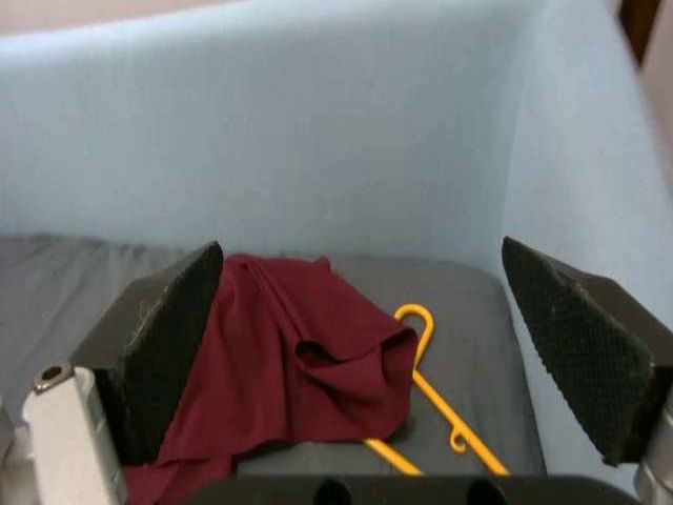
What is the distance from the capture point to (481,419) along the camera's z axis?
1.402ft

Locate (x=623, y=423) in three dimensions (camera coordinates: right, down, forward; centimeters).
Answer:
(6.6, 2.9, 7.6)

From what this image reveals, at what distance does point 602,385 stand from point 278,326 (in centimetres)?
43.8

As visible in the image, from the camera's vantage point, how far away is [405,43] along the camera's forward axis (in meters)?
0.543

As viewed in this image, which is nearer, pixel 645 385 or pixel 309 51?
pixel 645 385

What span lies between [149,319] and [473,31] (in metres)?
0.563

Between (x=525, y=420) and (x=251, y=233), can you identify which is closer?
(x=525, y=420)

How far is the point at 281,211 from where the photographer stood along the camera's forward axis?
0.732 m

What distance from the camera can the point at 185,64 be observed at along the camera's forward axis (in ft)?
2.163

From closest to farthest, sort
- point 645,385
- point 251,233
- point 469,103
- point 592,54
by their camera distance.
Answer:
point 645,385, point 592,54, point 469,103, point 251,233

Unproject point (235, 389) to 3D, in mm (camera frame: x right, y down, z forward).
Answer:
(-125, 128, 431)

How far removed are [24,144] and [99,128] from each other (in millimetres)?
252

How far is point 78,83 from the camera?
0.737 m

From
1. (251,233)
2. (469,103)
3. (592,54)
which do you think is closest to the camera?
(592,54)

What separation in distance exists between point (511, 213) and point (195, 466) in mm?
538

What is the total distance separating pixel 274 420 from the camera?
0.418m

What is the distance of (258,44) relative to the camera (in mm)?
609

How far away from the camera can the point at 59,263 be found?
0.816m

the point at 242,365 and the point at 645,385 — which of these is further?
the point at 242,365

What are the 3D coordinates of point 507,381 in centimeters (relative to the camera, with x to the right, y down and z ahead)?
(24.0, 13.1, 46.8)

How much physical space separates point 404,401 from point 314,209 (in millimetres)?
365

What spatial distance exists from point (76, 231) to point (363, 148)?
33.19 inches

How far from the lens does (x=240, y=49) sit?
2.036 feet
